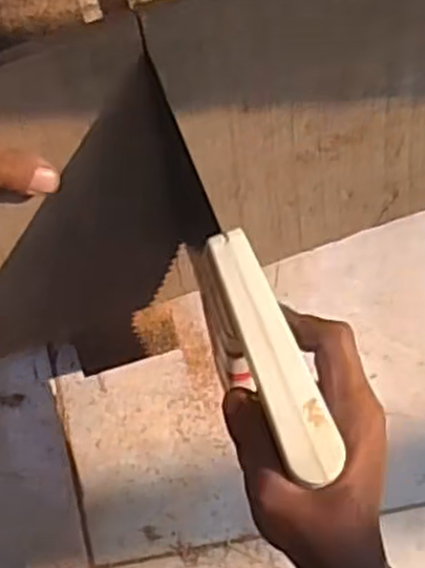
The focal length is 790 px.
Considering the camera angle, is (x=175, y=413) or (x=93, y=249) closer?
(x=93, y=249)

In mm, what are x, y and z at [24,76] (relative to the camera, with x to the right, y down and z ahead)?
(-93, -102, 396)

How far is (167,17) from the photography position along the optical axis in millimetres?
404

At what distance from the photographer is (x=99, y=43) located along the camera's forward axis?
40.0 centimetres

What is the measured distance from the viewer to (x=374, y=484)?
0.387 metres

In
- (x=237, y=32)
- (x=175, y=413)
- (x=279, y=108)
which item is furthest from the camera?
(x=175, y=413)

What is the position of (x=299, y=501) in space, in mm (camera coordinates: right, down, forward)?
(41, 103, 372)

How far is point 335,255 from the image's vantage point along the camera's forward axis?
0.594m

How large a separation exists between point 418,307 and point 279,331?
0.820 ft

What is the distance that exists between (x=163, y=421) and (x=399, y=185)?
0.226 m

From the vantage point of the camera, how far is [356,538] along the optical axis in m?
0.377

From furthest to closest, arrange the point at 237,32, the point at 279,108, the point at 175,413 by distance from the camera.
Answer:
the point at 175,413
the point at 279,108
the point at 237,32

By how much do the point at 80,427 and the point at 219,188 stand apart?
0.204m

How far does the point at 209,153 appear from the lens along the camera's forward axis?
18.28 inches

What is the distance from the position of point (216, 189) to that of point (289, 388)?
0.509 ft

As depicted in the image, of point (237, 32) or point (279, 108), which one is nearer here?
point (237, 32)

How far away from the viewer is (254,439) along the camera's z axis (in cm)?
38.4

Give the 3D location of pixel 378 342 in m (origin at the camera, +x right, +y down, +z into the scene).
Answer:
(0.119, 0.044, 0.594)

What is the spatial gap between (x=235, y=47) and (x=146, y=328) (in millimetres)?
187

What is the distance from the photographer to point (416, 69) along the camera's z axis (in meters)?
0.482

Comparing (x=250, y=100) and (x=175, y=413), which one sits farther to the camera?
(x=175, y=413)

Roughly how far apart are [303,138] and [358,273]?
0.146m

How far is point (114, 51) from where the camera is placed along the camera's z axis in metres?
0.405
